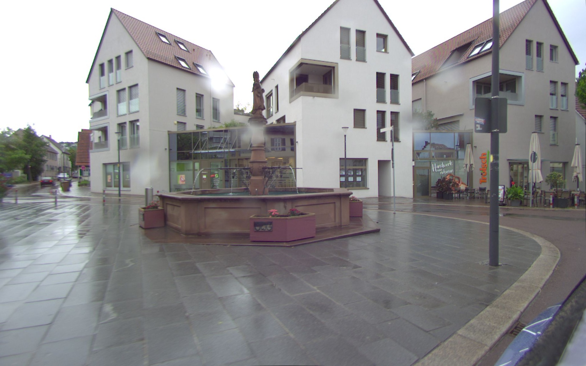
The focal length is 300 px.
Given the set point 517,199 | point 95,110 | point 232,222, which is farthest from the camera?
point 95,110

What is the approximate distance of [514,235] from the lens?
7.63m

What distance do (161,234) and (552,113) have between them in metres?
31.1

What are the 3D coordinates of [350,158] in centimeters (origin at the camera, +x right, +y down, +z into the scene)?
(465, -154, 2292)

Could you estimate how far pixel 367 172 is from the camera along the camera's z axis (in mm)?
23539

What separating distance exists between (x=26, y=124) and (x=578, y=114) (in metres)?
87.1

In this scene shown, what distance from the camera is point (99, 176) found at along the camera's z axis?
1163 inches

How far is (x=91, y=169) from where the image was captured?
99.9ft

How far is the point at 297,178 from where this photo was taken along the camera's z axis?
22.4 m

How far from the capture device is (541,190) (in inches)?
811

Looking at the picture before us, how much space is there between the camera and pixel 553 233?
837 cm

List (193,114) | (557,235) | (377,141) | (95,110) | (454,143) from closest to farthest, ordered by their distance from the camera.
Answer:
(557,235), (377,141), (454,143), (193,114), (95,110)

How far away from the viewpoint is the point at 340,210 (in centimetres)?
837

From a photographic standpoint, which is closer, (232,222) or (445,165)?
(232,222)

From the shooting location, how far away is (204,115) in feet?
96.8

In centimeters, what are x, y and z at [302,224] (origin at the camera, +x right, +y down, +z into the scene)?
(30, 98, 677)

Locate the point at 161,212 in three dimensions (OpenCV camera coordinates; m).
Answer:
(-3.71, 0.92, 8.83)

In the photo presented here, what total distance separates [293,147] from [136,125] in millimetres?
14307

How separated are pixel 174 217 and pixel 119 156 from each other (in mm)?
22812

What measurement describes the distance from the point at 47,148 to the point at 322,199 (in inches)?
3416

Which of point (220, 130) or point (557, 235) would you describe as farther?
point (220, 130)

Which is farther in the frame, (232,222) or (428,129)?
(428,129)

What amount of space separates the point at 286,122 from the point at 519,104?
1824cm
